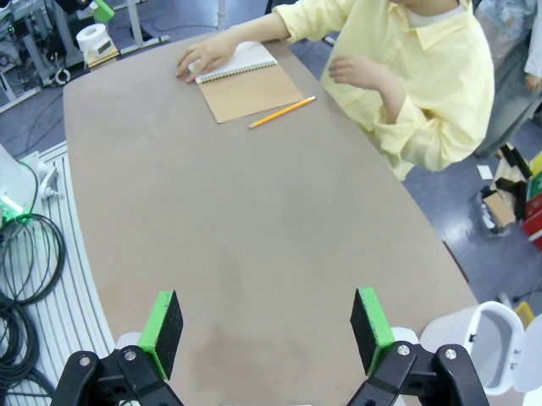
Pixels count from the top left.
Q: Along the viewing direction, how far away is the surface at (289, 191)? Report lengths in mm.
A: About 552mm from the camera.
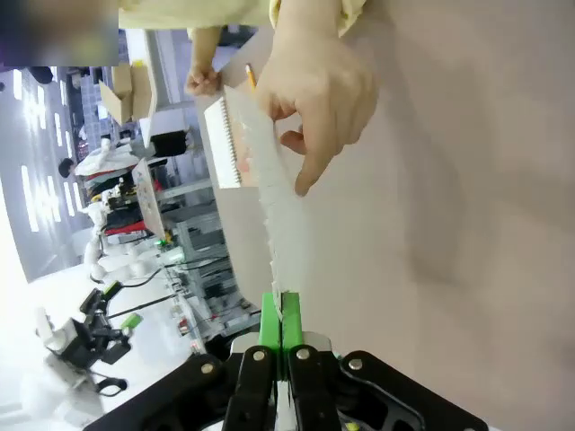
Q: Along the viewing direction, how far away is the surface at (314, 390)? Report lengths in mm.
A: About 81mm from the camera.
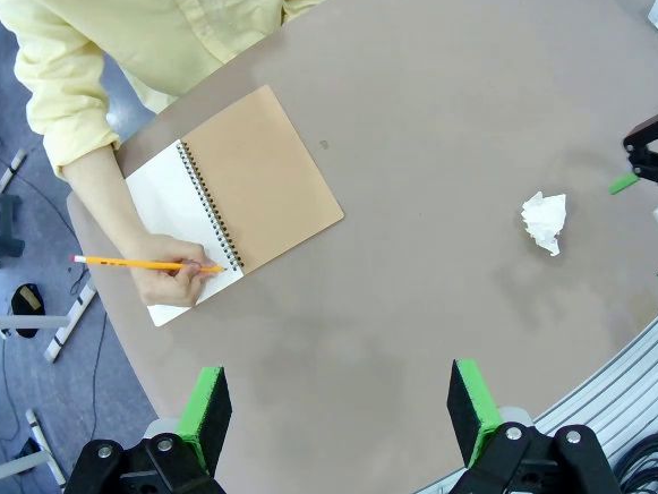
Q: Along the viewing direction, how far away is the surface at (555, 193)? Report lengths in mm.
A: About 428mm from the camera.
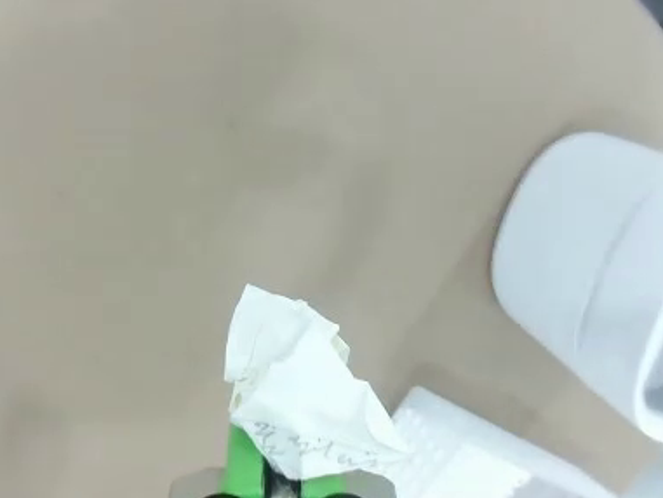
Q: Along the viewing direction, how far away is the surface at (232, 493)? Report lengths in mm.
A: About 105mm from the camera.
